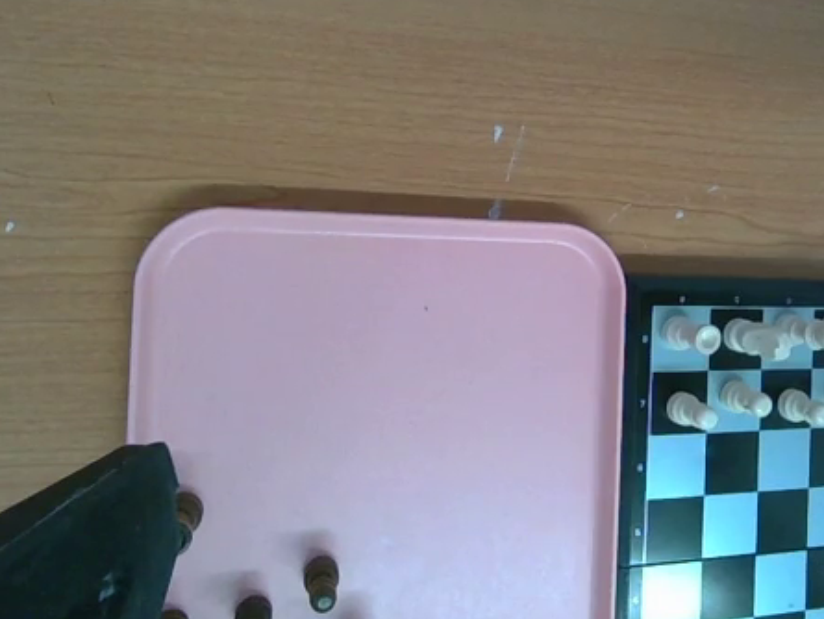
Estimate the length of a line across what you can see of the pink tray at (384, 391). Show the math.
Physical span: about 22.2 cm
Opposite edges: (128, 436), (616, 450)
Span in pixels = sqrt((616 - 128)^2 + (450 - 436)^2) = 488 px
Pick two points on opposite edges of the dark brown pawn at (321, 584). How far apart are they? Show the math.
Physical span: about 2.5 cm
Opposite edges: (321, 556), (321, 612)
Span in pixels = 612 - 556 = 56 px
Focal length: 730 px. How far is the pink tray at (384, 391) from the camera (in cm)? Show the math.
Distance from the camera = focal length * physical span / span in pixels = 730 * 22.2 / 488 = 33.2 cm
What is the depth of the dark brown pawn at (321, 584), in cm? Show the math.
Distance from the camera = focal length * physical span / span in pixels = 730 * 2.5 / 56 = 32.6 cm
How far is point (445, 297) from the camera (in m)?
0.343
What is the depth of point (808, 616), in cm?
38.1
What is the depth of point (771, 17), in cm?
40.0
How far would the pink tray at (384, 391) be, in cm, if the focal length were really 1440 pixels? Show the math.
Distance from the camera = focal length * physical span / span in pixels = 1440 * 22.2 / 488 = 65.5 cm
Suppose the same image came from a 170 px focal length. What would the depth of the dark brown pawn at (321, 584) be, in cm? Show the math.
Distance from the camera = focal length * physical span / span in pixels = 170 * 2.5 / 56 = 7.6 cm
